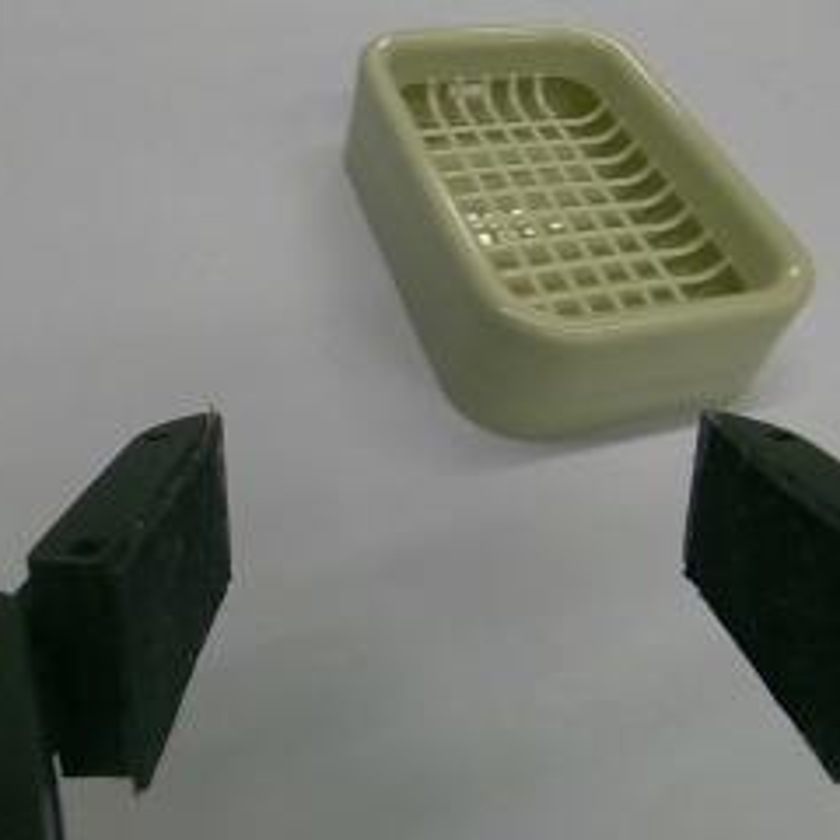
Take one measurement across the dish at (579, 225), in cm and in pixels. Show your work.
Physical size ~ 9.3 cm
Edge pixels: (398, 285), (720, 147)
Size in pixels = sqrt((720 - 398)**2 + (285 - 147)**2) = 350 px
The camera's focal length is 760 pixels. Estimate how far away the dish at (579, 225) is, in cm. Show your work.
Depth = focal length * physical size / size in pixels = 760 * 9.3 / 350 = 20.2 cm
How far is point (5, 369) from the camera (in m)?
0.170
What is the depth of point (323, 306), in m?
0.192
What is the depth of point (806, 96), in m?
0.283
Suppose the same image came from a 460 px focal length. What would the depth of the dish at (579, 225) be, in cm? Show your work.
Depth = focal length * physical size / size in pixels = 460 * 9.3 / 350 = 12.2 cm
